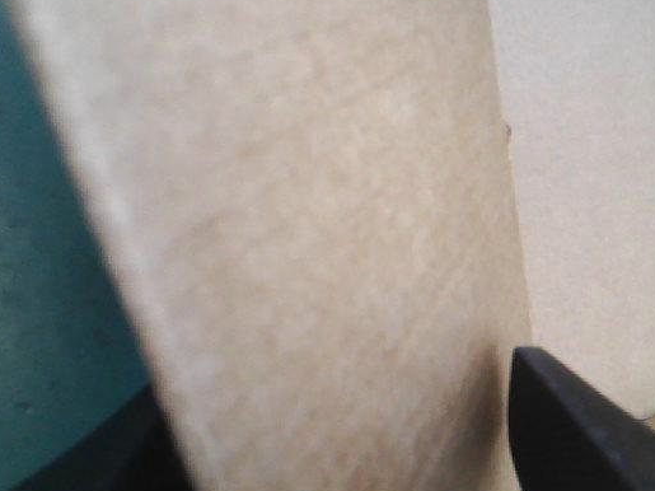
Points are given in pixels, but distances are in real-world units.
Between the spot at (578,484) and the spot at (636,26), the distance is 140 millimeters.
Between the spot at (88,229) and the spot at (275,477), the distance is 108 millimeters.
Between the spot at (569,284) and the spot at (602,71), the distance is 65 millimeters.
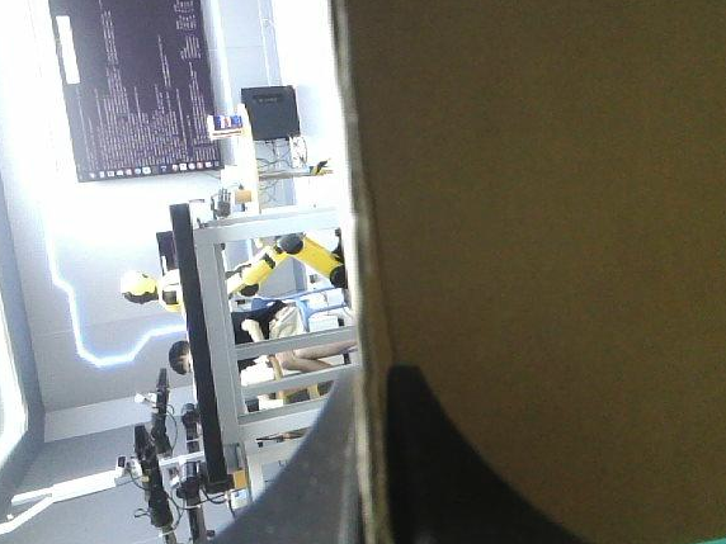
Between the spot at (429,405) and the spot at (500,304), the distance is 64 millimeters.
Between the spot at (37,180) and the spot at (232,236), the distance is 3414 millimeters.
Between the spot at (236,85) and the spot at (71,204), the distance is 1490 millimeters.
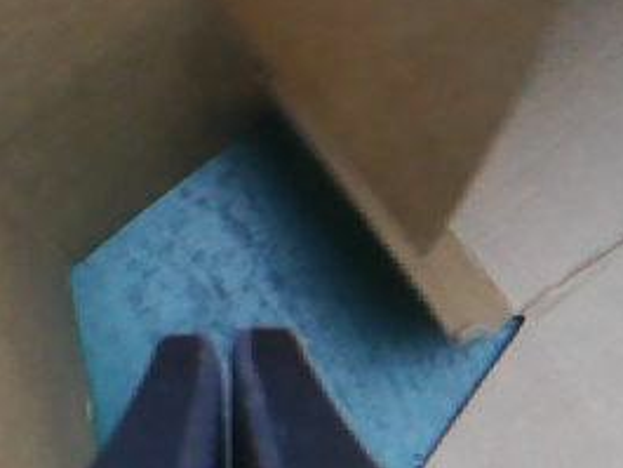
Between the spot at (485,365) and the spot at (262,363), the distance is 268 millimeters.
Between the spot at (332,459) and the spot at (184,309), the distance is 274 millimeters.
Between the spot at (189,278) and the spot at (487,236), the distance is 95 millimeters.
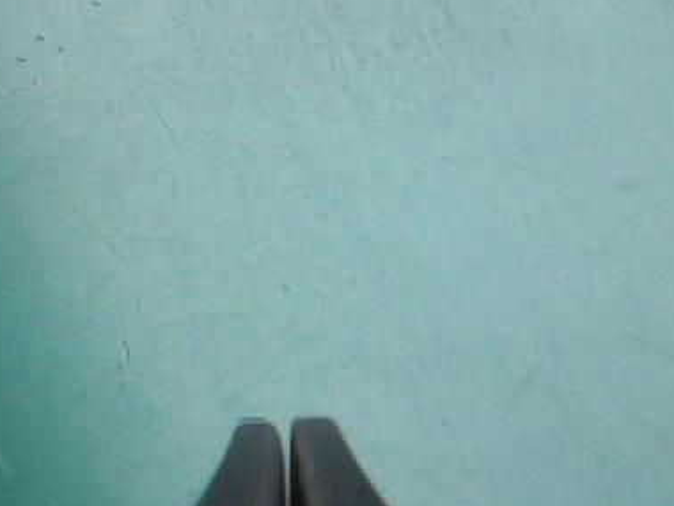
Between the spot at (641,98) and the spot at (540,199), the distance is 75 millimeters.
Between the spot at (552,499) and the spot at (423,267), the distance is 96 millimeters.
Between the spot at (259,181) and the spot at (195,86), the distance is 55 millimeters.
